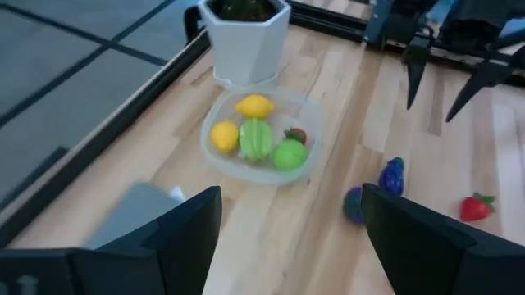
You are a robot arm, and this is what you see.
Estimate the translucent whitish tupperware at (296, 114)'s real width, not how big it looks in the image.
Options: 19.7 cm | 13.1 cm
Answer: 19.7 cm
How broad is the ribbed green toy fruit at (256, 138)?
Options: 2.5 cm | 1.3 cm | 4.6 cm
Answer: 4.6 cm
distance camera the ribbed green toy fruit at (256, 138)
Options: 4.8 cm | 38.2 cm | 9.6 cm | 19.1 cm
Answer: 38.2 cm
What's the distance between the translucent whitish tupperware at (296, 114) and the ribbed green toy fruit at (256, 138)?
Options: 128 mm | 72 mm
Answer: 128 mm
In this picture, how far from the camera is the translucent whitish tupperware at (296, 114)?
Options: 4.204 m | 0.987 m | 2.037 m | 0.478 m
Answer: 0.478 m
